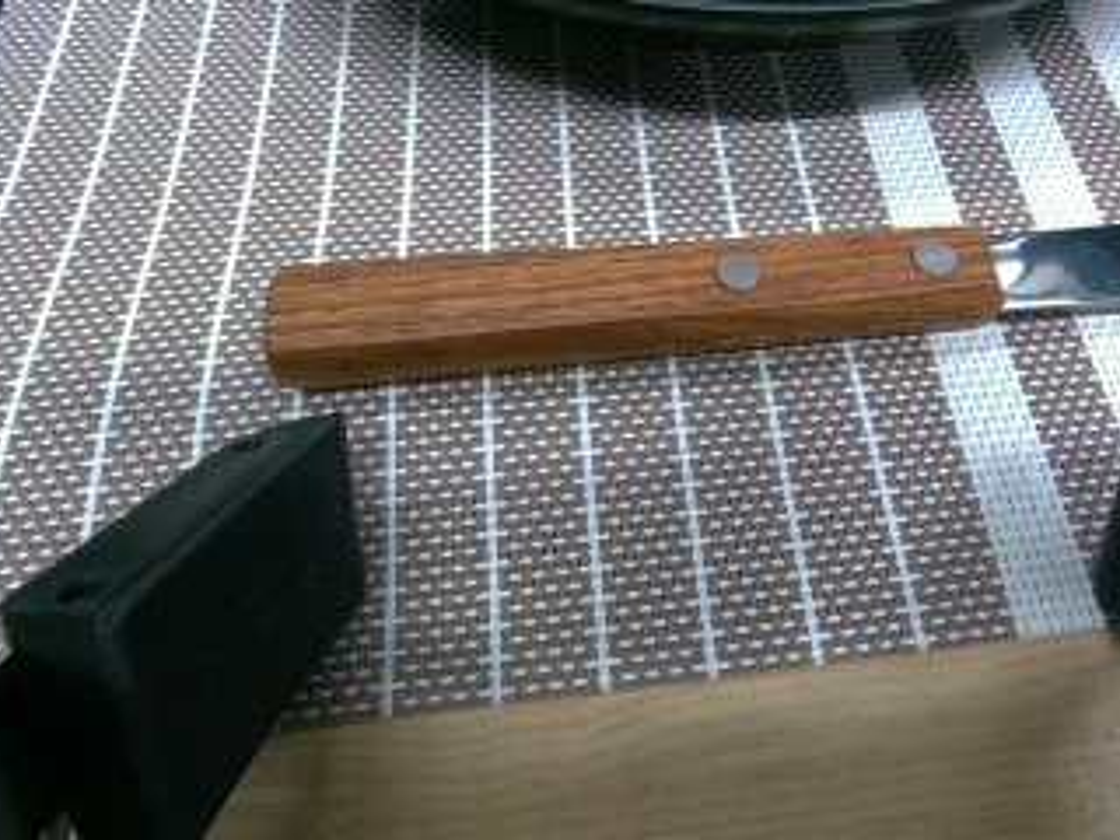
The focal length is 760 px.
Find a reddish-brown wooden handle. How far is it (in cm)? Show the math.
Position in the image: (439, 316)
Opposite edges: (269, 329), (996, 284)
Apparent size = sqrt((996 - 269)**2 + (329 - 284)**2) = 728 px
True size ~ 9.5 cm
Depth = focal length * true size / apparent size = 760 * 9.5 / 728 = 9.9 cm
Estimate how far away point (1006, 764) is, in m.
0.085
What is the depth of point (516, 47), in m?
0.134
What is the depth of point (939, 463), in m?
0.101
